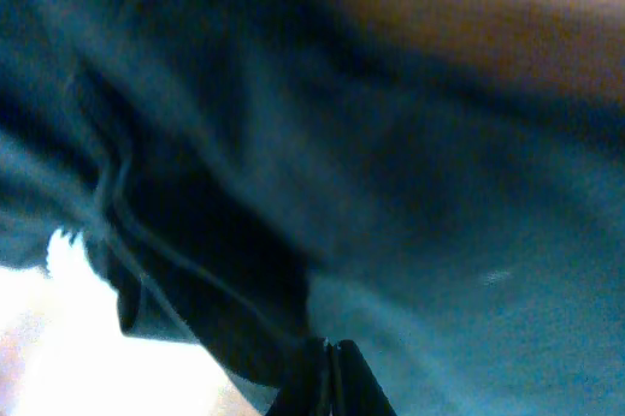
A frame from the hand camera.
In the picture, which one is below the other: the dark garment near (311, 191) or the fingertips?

the fingertips

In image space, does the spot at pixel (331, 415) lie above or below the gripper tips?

below

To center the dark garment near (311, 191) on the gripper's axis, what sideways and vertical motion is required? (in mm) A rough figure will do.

left 6 mm / up 28 mm

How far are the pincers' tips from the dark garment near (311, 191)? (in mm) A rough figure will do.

~48 mm

